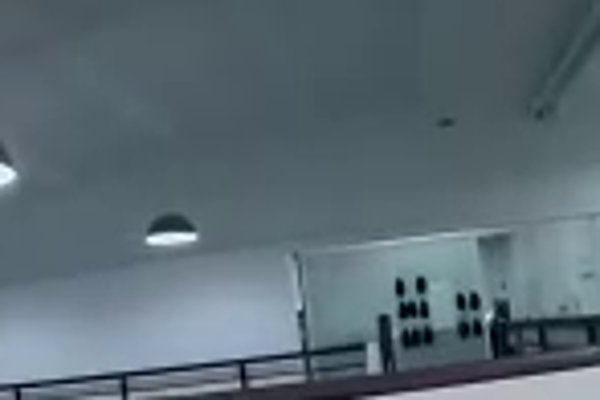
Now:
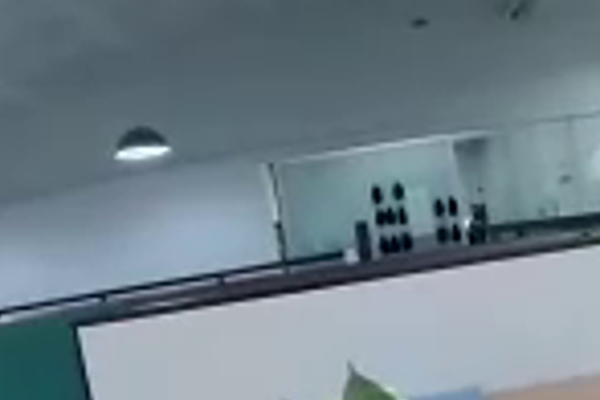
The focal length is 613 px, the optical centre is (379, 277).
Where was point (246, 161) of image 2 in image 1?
[272, 249]
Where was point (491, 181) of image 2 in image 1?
[514, 277]
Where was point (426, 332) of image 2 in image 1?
out of view
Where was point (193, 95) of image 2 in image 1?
[224, 186]
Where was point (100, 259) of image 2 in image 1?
[122, 339]
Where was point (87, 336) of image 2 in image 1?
out of view
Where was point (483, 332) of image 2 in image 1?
out of view
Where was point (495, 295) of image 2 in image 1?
out of view
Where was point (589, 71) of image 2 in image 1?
out of view
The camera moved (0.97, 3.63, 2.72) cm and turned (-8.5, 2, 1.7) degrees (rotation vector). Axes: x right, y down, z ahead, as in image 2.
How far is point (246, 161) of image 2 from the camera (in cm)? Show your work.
Match in image 1: (272, 249)
Lens distortion: small
Corrected for the turn = (272, 249) rotated by (8.5, -2, -1.7) degrees = (245, 160)
Parallax in x = 245 − 246 = -1 px, too small to triangulate
Depth ≈ 501.7 cm
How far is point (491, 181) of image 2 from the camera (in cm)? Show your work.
Match in image 1: (514, 277)
Lens distortion: small
Corrected for the turn = (514, 277) rotated by (8.5, -2, -1.7) degrees = (492, 182)
Parallax in x = 492 − 491 = 1 px, too small to triangulate
Depth ≈ 519.6 cm
